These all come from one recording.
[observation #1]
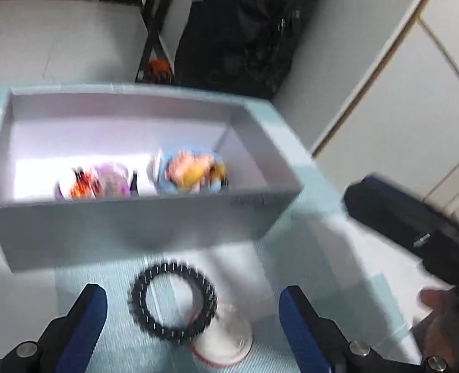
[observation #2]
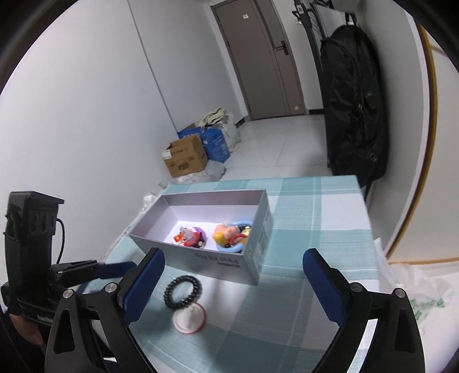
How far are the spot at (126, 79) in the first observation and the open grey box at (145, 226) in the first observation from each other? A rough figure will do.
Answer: I'd say 115cm.
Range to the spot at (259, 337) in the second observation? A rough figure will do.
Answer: Around 13cm.
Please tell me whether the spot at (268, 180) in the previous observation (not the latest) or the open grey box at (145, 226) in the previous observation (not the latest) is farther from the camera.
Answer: The spot at (268, 180) in the previous observation (not the latest) sits farther back.
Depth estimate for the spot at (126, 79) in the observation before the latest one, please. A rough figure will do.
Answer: Somewhere near 112cm.
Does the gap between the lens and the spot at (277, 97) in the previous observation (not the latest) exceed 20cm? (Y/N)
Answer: Y
